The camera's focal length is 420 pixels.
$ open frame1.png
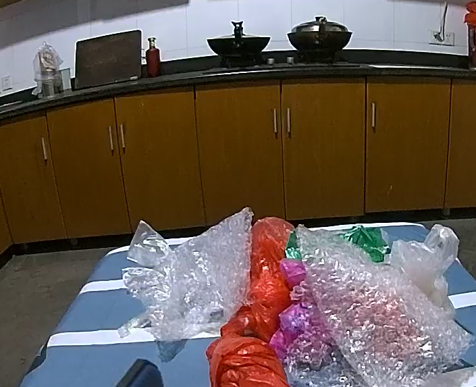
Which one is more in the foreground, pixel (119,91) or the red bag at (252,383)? the red bag at (252,383)
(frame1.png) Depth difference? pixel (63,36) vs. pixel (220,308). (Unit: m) ~1.86 meters
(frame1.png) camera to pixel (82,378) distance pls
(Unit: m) ~0.39 meters
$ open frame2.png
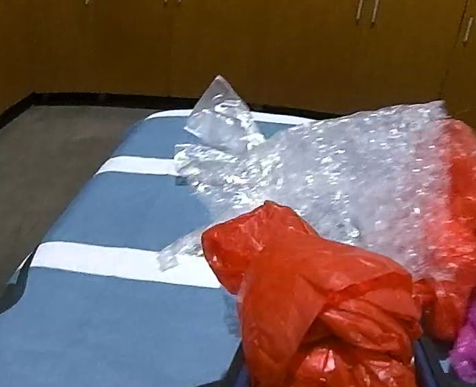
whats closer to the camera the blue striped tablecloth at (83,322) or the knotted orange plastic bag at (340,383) the knotted orange plastic bag
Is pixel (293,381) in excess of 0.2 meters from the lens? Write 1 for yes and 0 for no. 0
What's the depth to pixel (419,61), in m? ~1.50 meters
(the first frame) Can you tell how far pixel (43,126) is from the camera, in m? ~1.90 meters
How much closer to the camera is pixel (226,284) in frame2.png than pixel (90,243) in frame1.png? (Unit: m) 1.98 meters
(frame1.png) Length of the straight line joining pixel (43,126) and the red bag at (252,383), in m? ~1.94 meters
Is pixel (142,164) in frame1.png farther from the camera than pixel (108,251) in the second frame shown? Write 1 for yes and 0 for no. 1
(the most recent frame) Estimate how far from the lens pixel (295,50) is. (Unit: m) ~1.59 meters
